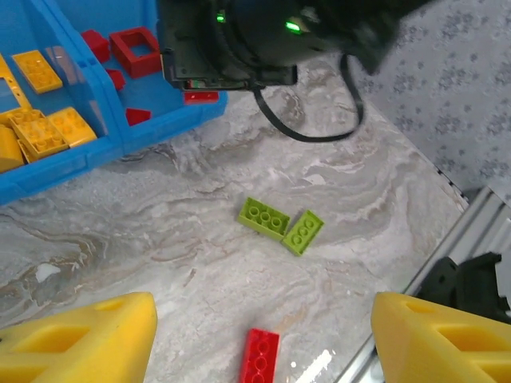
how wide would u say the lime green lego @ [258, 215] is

3.7 cm

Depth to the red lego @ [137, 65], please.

45.4 cm

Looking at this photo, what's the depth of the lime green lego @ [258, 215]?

40.7 cm

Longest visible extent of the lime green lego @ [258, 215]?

6.3 cm

